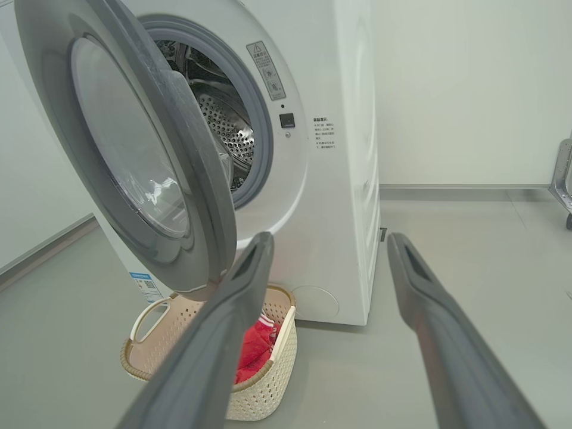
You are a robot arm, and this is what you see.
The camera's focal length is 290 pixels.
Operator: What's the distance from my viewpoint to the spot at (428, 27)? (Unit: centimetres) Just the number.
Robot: 83.6
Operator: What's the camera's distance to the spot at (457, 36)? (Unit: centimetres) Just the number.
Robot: 81.6
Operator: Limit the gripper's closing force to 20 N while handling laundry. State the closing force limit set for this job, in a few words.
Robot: 20 N
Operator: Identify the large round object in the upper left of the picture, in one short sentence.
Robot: It is the open door of a front-loading machine.
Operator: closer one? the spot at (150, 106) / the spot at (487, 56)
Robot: spot at (150, 106)
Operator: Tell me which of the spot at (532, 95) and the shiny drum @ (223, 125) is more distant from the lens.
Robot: spot at (532, 95)
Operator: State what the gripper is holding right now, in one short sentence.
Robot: The gripper is open and holding nothing.
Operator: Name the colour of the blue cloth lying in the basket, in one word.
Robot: Red
